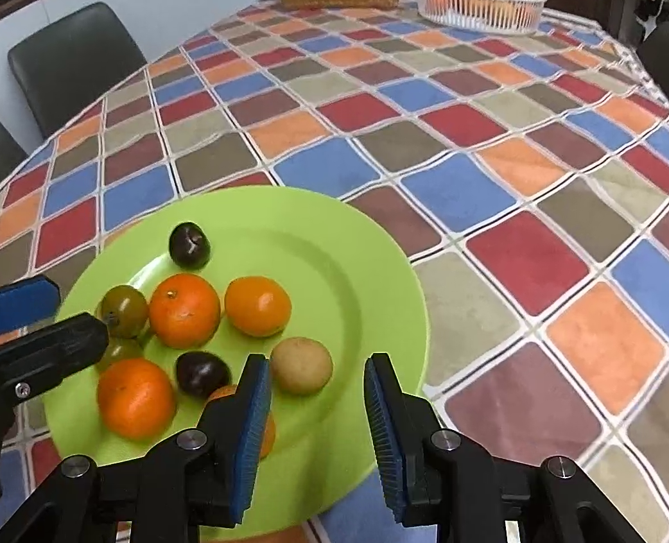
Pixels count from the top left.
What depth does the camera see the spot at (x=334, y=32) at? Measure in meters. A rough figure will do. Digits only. 0.56
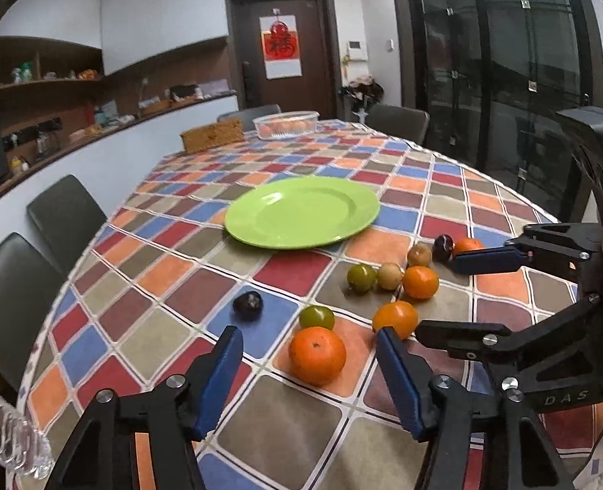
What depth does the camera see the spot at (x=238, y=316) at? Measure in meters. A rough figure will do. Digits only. 0.23
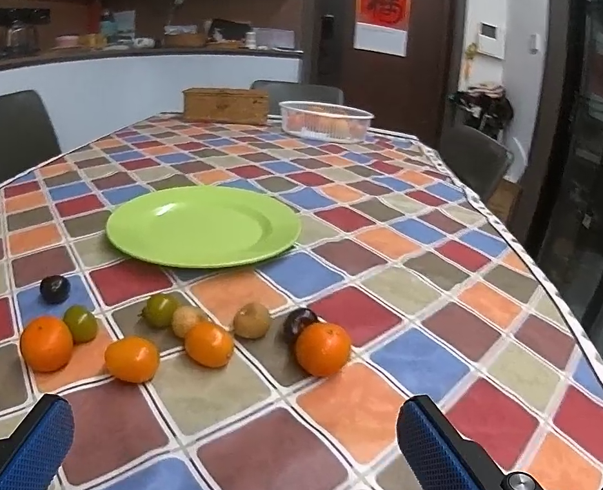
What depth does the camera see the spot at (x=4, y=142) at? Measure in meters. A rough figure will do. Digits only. 0.94
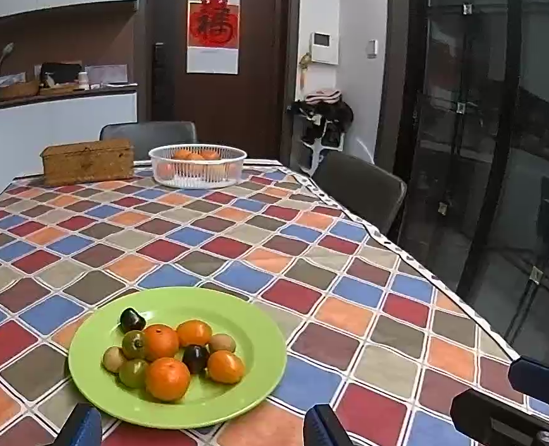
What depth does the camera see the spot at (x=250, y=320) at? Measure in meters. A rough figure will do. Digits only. 0.42
